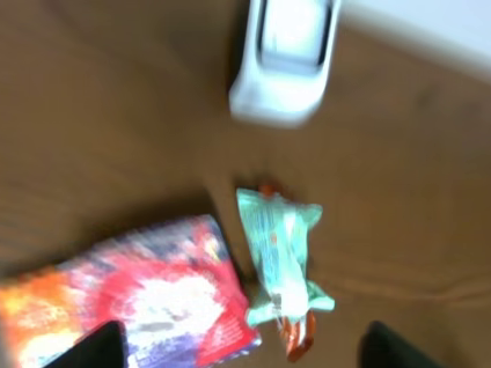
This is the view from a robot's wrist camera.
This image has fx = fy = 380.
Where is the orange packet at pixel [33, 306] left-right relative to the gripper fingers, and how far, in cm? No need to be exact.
left by 16 cm
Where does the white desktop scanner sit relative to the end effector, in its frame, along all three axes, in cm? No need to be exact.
right by 3 cm, up by 2 cm and forward by 30 cm
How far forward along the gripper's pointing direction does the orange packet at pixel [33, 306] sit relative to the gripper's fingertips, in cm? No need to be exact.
15 cm
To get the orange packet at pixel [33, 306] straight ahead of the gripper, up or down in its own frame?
down
